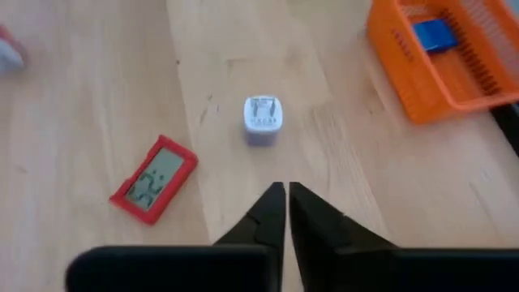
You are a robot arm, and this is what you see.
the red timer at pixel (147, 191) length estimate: 58 mm.
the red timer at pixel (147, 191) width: 33 mm.
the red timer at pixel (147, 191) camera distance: 193 mm.
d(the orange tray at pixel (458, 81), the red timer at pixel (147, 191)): 311 mm.
